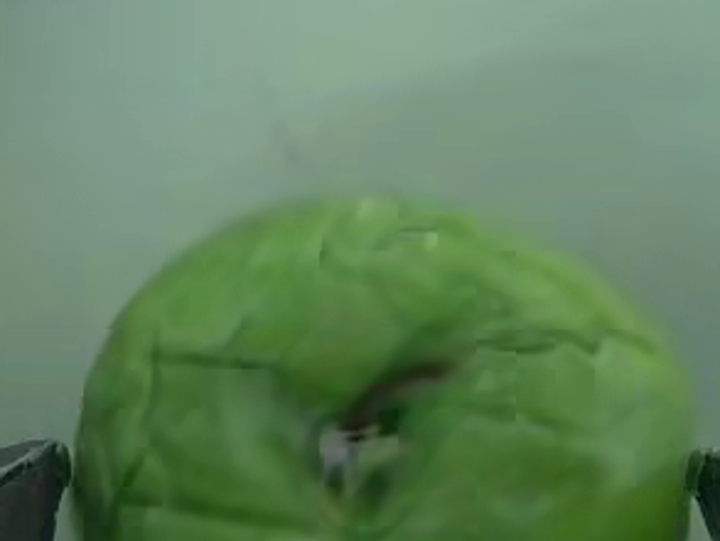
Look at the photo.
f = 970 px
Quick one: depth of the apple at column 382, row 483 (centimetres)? Approx. 8.3 centimetres.
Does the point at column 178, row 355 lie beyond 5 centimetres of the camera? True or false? True.
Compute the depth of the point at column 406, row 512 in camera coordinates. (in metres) Approx. 0.082 metres.
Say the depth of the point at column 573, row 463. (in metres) Approx. 0.084 metres.
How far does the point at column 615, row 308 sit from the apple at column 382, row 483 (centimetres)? Approx. 2.9 centimetres.
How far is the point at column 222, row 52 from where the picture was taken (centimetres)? Approx. 18.7 centimetres.
